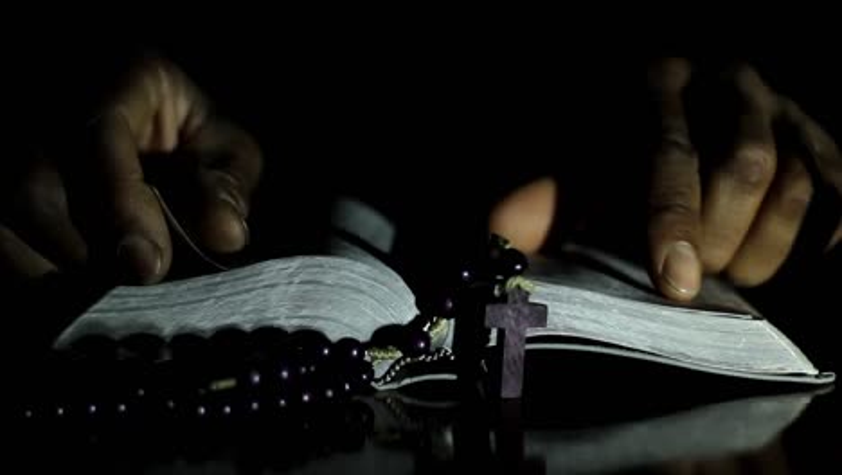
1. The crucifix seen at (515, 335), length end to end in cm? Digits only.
3.7
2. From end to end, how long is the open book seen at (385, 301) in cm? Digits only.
27.1
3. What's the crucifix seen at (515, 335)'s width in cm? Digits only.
1.9
